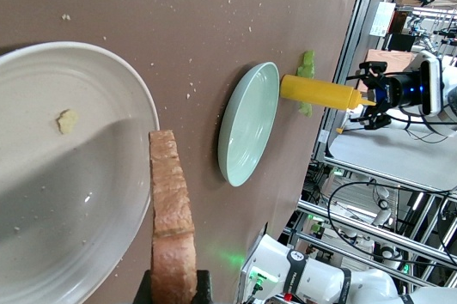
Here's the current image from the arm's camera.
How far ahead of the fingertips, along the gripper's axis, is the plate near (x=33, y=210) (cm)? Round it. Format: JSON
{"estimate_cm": 6}
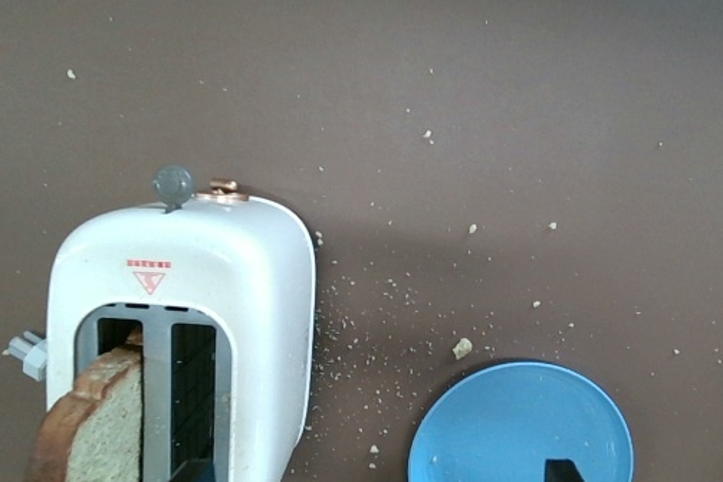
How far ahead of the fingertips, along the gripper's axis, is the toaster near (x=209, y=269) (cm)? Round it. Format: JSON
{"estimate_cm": 15}
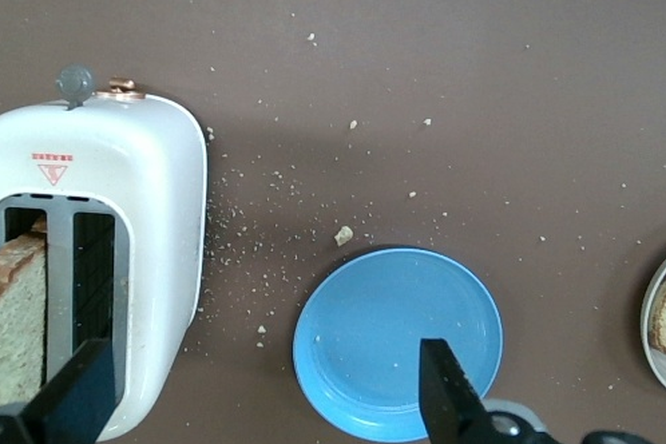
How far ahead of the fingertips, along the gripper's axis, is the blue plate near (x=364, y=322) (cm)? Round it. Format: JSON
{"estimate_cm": 33}
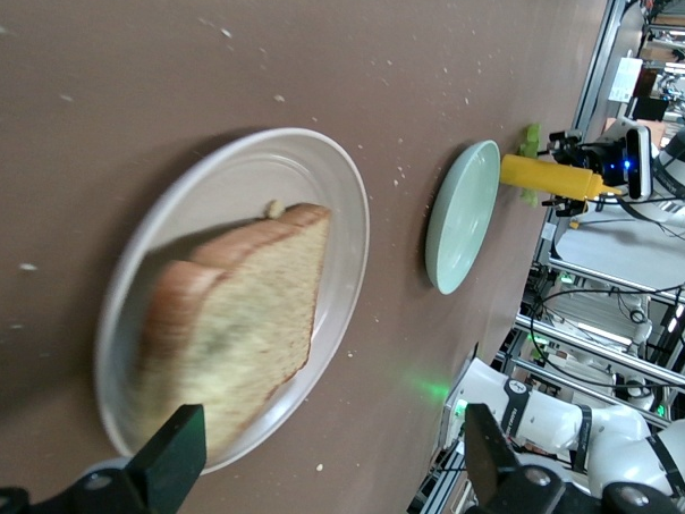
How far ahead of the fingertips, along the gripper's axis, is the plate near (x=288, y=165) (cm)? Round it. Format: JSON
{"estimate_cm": 10}
